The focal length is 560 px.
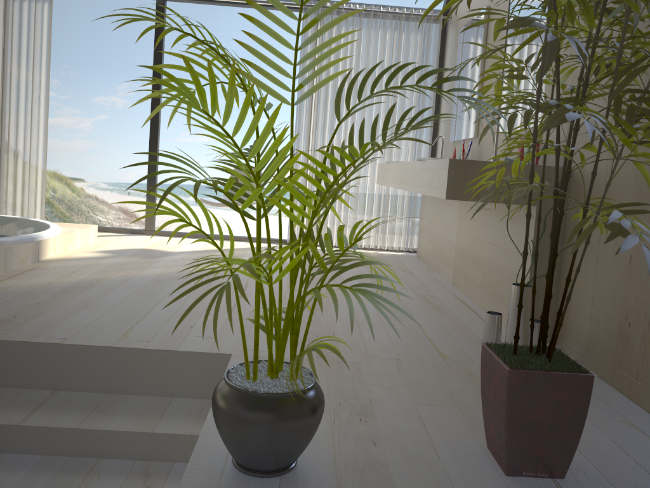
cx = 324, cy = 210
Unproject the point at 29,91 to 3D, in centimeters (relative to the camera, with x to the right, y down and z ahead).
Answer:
(-249, -100, 474)

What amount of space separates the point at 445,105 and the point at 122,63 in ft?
37.7

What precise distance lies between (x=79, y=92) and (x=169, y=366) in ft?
43.7

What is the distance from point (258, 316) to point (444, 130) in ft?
12.4

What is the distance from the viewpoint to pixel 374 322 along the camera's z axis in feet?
8.55

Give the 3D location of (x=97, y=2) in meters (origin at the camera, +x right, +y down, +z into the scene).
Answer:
(-5.55, -5.06, 13.71)

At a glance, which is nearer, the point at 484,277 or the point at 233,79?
the point at 233,79

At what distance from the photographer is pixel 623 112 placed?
52.0 inches

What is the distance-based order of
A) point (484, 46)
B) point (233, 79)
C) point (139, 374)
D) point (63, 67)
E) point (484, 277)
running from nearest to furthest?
point (233, 79)
point (484, 46)
point (139, 374)
point (484, 277)
point (63, 67)

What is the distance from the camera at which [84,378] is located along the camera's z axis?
2.02 metres

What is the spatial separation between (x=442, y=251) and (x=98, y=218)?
12.2 meters

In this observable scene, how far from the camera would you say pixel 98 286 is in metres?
2.92

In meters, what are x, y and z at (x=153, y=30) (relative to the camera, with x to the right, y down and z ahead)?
(-4.37, -4.59, 14.35)

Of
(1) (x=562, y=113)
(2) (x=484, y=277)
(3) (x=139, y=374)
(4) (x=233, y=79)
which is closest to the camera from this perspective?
(4) (x=233, y=79)

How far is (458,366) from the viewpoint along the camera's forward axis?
208 centimetres

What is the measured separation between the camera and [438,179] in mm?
2553

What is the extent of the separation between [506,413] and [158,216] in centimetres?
1433

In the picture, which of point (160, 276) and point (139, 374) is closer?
point (139, 374)

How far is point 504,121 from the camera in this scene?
331 cm

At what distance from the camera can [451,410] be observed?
168 cm

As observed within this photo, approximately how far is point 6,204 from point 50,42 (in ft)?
4.64

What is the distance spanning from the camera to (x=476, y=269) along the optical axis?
10.5ft

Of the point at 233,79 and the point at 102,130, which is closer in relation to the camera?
the point at 233,79
